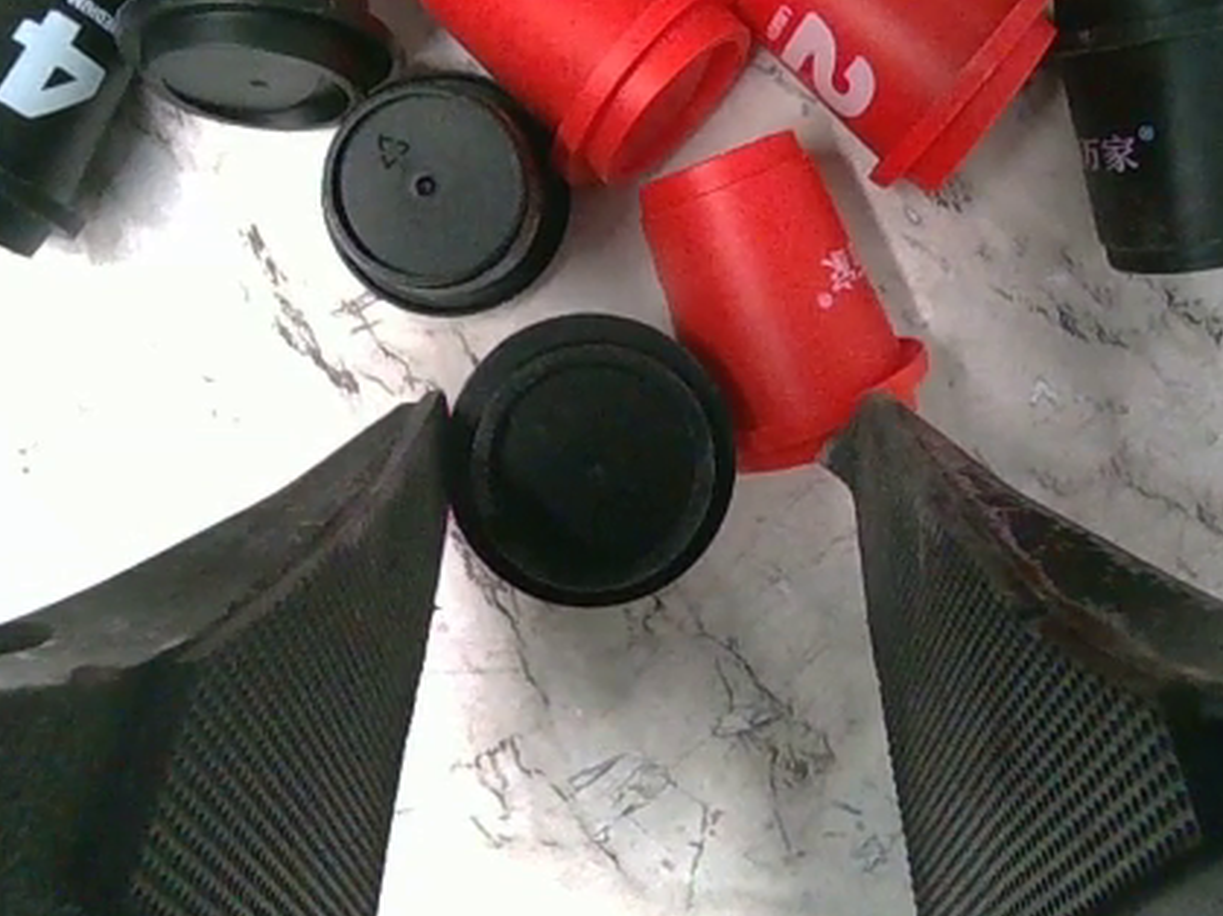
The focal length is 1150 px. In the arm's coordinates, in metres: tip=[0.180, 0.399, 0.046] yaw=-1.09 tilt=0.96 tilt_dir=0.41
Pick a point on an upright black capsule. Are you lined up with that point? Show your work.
Upright black capsule: pixel (591, 459)
Going straight down, the gripper lands at: (625, 433)
Offset right in the picture: about -0.005 m
Offset up in the picture: about -0.002 m
Picture right, in the arm's axes = (cos(yaw), sin(yaw)) = (cos(-1.09), sin(-1.09)) = (0.462, -0.887)
Picture up, in the arm's axes = (-sin(yaw), cos(yaw)) = (0.887, 0.462)
Move = offset right * picture right + offset up * picture up = -0.005 * (0.462, -0.887) + (-0.002) * (0.887, 0.462) = (-0.004, 0.004) m
Target = tip + move = (0.180, 0.399) + (-0.004, 0.004) = (0.176, 0.403) m
Distance to move = sqrt((-0.004)^2 + 0.004^2) = 0.006 m
Lined up (within 0.02 m)? 0.006 < 0.02, so yes
